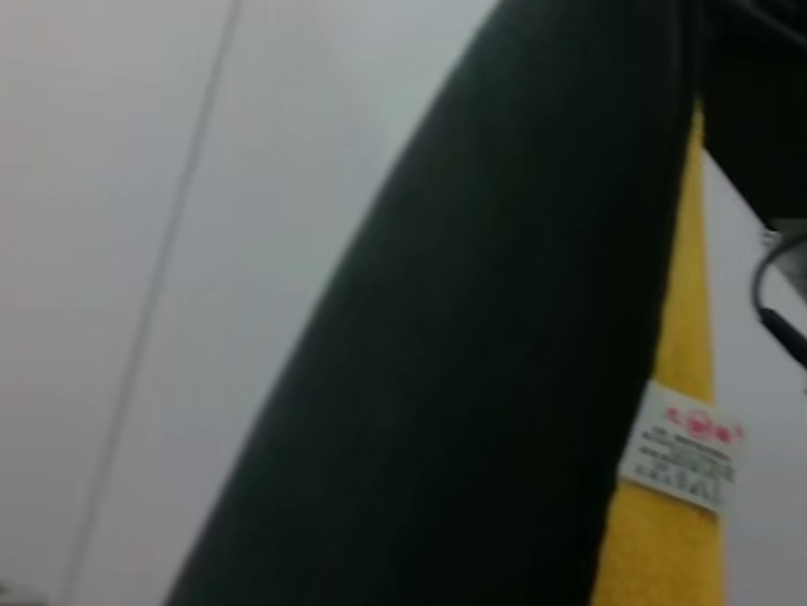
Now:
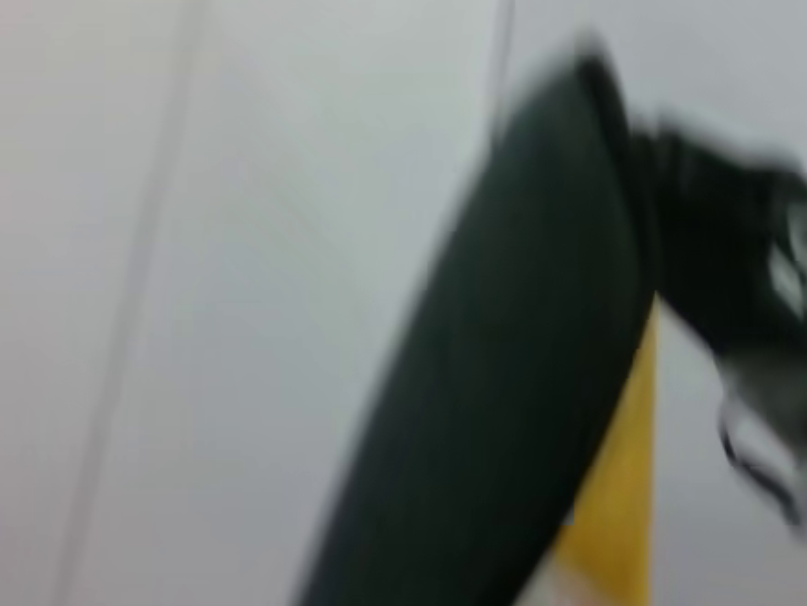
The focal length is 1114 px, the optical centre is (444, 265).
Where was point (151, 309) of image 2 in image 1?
[205, 222]
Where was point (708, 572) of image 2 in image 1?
[748, 524]
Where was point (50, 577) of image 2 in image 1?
[95, 478]
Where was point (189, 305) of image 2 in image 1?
[243, 221]
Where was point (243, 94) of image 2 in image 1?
[306, 12]
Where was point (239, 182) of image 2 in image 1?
[298, 102]
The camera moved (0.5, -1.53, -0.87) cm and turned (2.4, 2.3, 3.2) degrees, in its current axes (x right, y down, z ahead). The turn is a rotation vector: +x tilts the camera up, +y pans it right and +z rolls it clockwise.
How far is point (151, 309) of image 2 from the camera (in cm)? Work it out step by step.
Same point in image 1: (205, 222)
Lens distortion: small
With the camera's turn undone = (205, 222) rotated by (-2.4, -2.3, -3.2) degrees = (157, 283)
Shift in y = 283 - 309 = -26 px
Pixels from centre = 283 - 265 = 18 px
Depth = (focal length * move down - pixels from centre * move ahead) / shift = (1114 * (-1.53) - 18 * (-0.87)) / (-26) = (-1704.42 - (-15.66)) / (-26) = -1688.76 / (-26) = 65.0 cm
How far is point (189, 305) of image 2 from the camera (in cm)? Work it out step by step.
Same point in image 1: (243, 221)
Lens distortion: small
With the camera's turn undone = (243, 221) rotated by (-2.4, -2.3, -3.2) degrees = (196, 280)
Shift in y = 280 - 305 = -25 px
Pixels from centre = 280 - 265 = 15 px
Depth = (focal length * move down - pixels from centre * move ahead) / shift = (1114 * (-1.53) - 15 * (-0.87)) / (-25) = (-1704.42 - (-13.05)) / (-25) = -1691.37 / (-25) = 67.7 cm
